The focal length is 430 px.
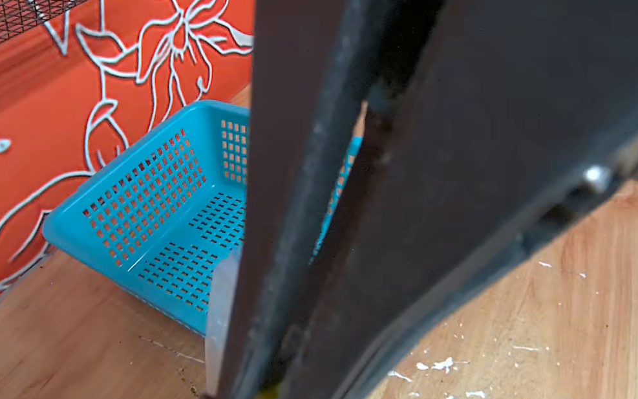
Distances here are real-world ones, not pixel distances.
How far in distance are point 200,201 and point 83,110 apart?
0.193 meters

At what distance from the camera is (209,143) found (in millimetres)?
575

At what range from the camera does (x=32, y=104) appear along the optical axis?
491 mm

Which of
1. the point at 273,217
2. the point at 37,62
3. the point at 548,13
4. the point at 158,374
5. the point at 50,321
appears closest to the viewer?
the point at 548,13

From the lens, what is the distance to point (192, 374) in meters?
0.404

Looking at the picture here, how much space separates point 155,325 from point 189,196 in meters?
0.180

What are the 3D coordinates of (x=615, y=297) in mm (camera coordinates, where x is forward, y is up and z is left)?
(456, -91, -284)

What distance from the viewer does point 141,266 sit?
50.3 cm

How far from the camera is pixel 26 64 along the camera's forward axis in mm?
475

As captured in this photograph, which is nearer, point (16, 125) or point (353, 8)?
point (353, 8)

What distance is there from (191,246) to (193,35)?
0.355 meters

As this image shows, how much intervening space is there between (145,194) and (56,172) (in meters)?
0.140

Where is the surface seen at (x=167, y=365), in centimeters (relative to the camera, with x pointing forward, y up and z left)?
(41.1, -15.5, 15.2)

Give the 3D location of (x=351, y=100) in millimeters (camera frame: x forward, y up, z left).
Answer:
(60, 12, -4)

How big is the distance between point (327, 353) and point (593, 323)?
45.9 cm

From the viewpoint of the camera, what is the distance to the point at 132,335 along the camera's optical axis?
17.15 inches

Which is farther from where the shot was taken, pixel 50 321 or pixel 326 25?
pixel 50 321

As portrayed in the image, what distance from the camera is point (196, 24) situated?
0.699 metres

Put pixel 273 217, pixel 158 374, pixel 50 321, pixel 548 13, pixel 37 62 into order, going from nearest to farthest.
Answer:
pixel 548 13
pixel 273 217
pixel 158 374
pixel 50 321
pixel 37 62

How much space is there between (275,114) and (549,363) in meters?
0.430

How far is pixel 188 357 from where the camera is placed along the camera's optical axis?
41.7cm

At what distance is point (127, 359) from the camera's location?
1.364 feet
